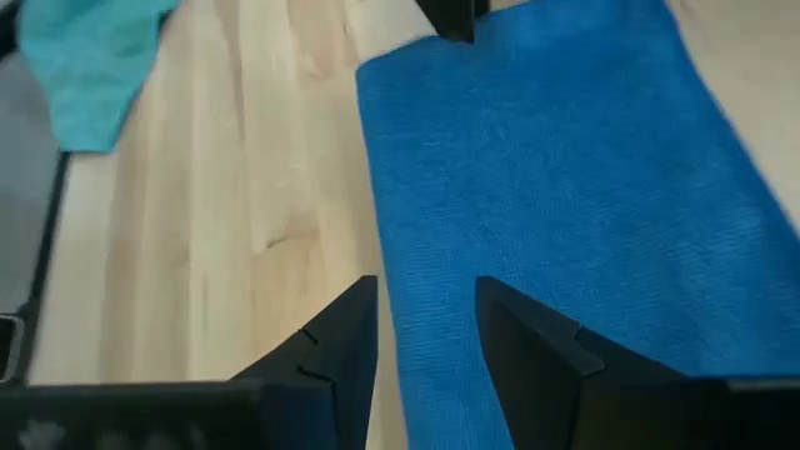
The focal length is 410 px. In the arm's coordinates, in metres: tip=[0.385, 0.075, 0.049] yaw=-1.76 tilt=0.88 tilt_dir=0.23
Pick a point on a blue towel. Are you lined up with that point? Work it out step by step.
Blue towel: pixel (563, 188)
Where the gripper would land if lowered straight down: (489, 326)
Error right in the image ~ 0.035 m
Error up in the image ~ 0.052 m
Image right, in the arm's axes = (cos(yaw), sin(yaw)) = (cos(-1.76), sin(-1.76)) = (-0.188, -0.982)
Image up, in the arm's axes = (-sin(yaw), cos(yaw)) = (0.982, -0.188)
Move = error right * image right + error up * image up = 0.035 * (-0.188, -0.982) + 0.052 * (0.982, -0.188) = (0.044, -0.044) m
New position = tip + move = (0.385, 0.075) + (0.044, -0.044) = (0.429, 0.031) m
Length of the move = sqrt(0.044**2 + (-0.044)**2) = 0.062 m
Lined up (within 0.02 m)? 0.062 >= 0.02, so no
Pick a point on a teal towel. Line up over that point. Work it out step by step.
Teal towel: pixel (88, 56)
Where the gripper would land if lowered straight down: (489, 326)
Error right in the image ~ -0.339 m
Error up in the image ~ 0.263 m
Image right, in the arm's axes = (cos(yaw), sin(yaw)) = (cos(-1.76), sin(-1.76)) = (-0.188, -0.982)
Image up, in the arm's axes = (-sin(yaw), cos(yaw)) = (0.982, -0.188)
Move = error right * image right + error up * image up = -0.339 * (-0.188, -0.982) + 0.263 * (0.982, -0.188) = (0.322, 0.283) m
New position = tip + move = (0.385, 0.075) + (0.322, 0.283) = (0.707, 0.358) m
Length of the move = sqrt(0.322**2 + 0.283**2) = 0.429 m
Lined up before moving (within 0.02 m)? 0.429 >= 0.02, so no
